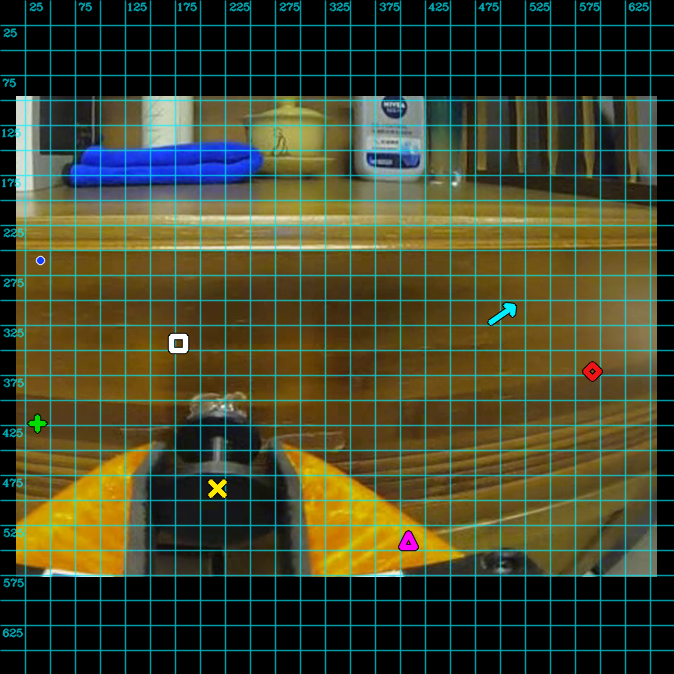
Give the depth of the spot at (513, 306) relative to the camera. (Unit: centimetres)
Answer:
Around 16.0 cm.
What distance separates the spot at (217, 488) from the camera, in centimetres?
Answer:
Close to 12.0 cm.
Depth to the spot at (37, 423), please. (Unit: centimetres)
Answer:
It's 14.3 cm away.
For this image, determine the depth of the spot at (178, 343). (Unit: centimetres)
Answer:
Depth: 14.2 cm.
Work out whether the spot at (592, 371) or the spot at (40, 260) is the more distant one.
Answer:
It's the spot at (592, 371).
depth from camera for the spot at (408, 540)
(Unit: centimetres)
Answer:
I'd estimate 9.8 cm.
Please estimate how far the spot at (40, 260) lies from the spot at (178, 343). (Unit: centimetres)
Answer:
Close to 5.2 cm.
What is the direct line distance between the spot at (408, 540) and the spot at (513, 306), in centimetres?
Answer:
I'd say 9.8 cm.
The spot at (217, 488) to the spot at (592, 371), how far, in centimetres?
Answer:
They're about 15.1 cm apart.
